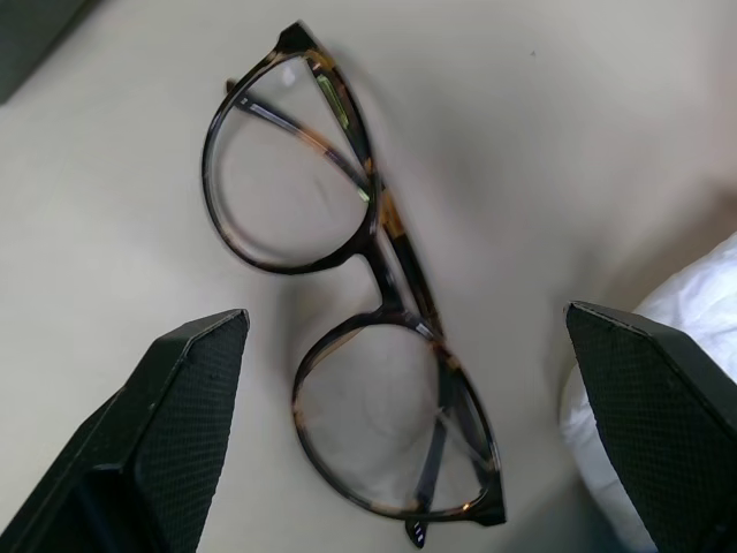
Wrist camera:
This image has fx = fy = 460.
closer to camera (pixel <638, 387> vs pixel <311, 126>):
Pixel <638, 387>
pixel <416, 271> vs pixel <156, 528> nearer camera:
Pixel <156, 528>
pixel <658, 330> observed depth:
2.9 in
